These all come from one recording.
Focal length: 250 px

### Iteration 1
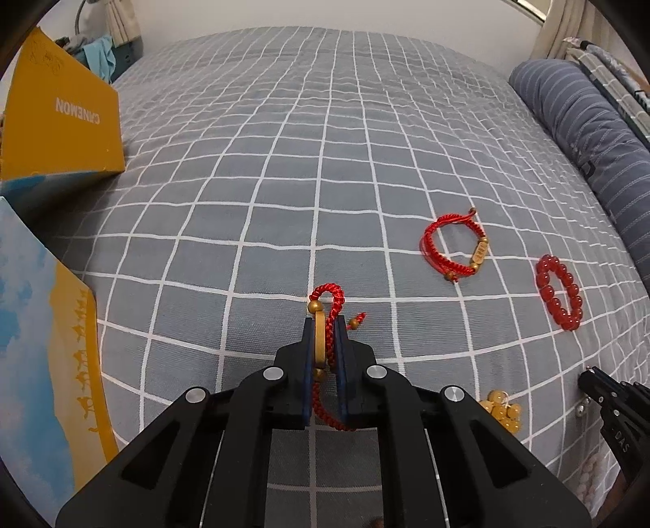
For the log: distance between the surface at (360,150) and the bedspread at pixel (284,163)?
81 millimetres
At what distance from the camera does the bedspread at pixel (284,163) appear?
218 millimetres
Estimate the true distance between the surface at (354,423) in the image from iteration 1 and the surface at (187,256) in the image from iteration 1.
149 millimetres
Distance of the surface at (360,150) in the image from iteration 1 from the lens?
239 millimetres

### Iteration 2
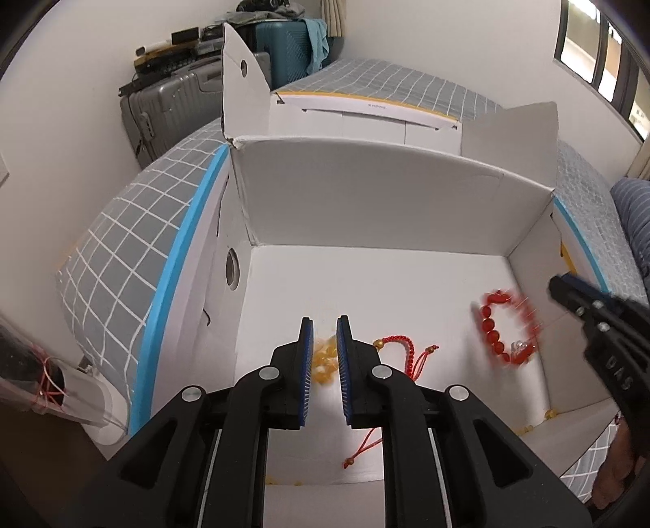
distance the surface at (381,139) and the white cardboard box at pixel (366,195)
229 millimetres
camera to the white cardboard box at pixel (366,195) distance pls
203 millimetres
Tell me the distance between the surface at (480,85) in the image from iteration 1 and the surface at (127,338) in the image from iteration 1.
935 millimetres
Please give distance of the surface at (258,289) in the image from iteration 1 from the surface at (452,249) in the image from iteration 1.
144 millimetres
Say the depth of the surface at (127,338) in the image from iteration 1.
120 millimetres
